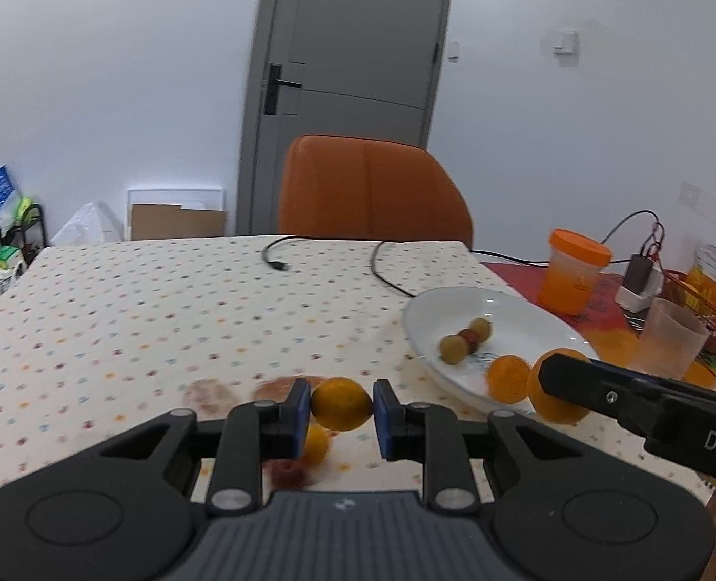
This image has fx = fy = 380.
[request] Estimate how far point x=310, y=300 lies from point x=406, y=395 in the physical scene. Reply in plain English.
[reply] Estimated: 0.167 m.
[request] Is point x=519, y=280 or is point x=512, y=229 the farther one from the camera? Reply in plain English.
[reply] That's point x=512, y=229.
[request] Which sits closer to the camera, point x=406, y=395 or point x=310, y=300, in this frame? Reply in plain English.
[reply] Point x=406, y=395 is closer.
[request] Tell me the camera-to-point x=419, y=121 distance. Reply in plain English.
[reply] 1.733 m.
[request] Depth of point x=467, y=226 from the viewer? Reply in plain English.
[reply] Looks like 0.844 m.
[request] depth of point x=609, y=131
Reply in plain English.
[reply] Roughly 0.816 m.
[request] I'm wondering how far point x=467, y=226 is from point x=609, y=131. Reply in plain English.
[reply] It's about 0.531 m.
